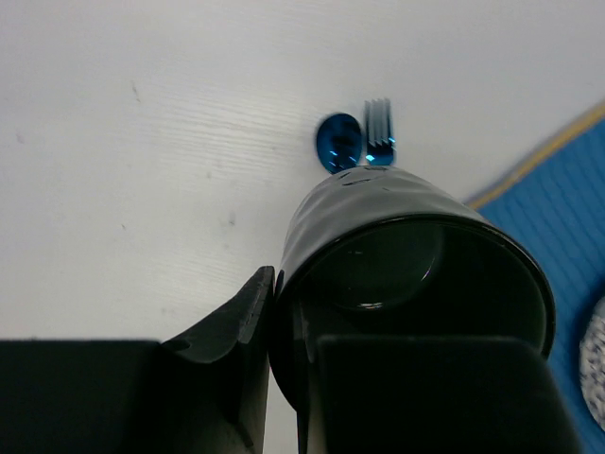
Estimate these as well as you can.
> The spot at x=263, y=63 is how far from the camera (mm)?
298 millimeters
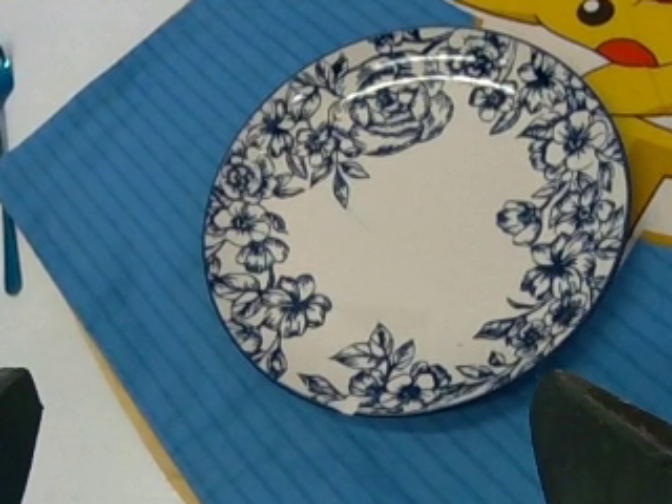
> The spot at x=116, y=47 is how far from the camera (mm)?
556 millimeters
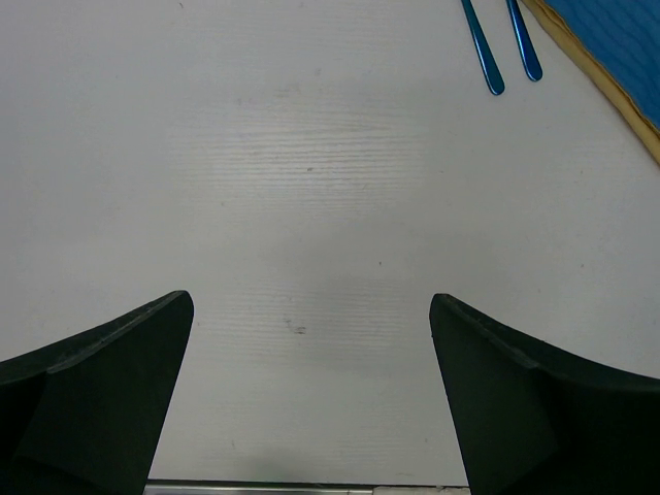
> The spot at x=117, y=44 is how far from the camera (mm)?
309 millimeters
